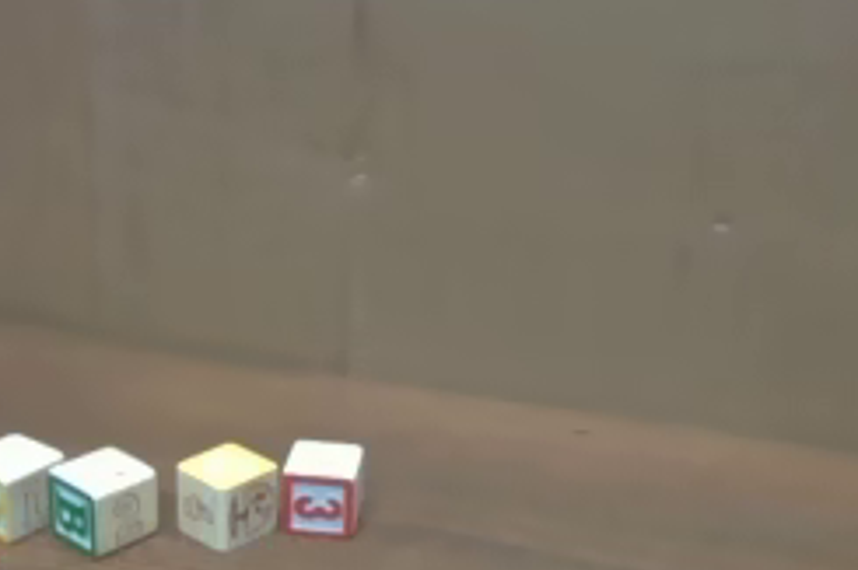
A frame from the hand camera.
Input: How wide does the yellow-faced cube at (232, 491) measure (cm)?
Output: 3.9 cm
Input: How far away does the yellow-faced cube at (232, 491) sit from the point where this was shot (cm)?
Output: 45.5 cm
